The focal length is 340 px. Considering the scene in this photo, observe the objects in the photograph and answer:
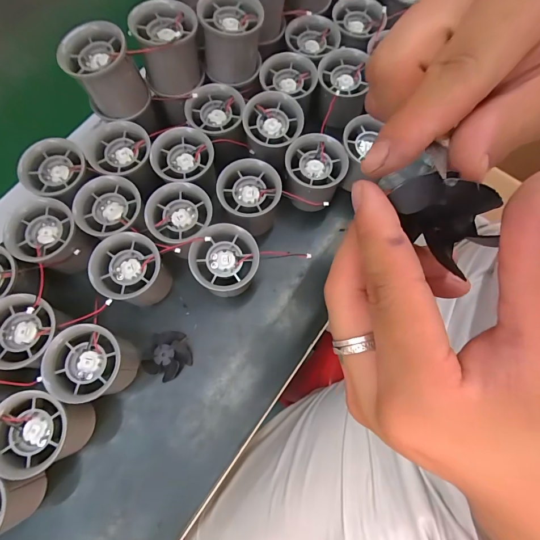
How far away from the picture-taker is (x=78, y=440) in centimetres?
28.2

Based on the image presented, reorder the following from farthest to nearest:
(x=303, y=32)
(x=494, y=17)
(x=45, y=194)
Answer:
(x=303, y=32) → (x=45, y=194) → (x=494, y=17)

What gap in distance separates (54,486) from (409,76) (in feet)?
1.215

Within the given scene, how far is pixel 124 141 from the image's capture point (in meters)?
0.319

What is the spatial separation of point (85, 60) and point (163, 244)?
16.7cm

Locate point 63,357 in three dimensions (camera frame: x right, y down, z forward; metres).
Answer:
(-0.159, 0.067, 0.263)

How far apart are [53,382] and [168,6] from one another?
12.69 inches

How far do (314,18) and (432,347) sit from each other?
378mm

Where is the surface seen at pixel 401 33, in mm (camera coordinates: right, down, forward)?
(49, -88, 128)

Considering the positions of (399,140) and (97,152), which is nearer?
(399,140)

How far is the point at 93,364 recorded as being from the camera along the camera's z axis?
26.5 cm

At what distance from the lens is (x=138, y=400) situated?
0.297 m

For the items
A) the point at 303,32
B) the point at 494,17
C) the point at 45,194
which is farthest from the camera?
the point at 303,32

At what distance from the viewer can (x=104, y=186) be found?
0.984 feet

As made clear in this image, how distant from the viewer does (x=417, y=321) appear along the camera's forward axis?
10.7 cm

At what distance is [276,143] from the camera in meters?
0.322

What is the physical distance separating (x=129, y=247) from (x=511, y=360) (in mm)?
274

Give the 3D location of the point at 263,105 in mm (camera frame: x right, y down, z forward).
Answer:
(-6, -157, 325)

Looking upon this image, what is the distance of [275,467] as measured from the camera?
1.415ft

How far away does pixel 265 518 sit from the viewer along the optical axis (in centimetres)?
41.0

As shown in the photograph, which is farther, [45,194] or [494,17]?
[45,194]

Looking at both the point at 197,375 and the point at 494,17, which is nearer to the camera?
the point at 494,17

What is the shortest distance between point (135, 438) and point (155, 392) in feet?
0.130
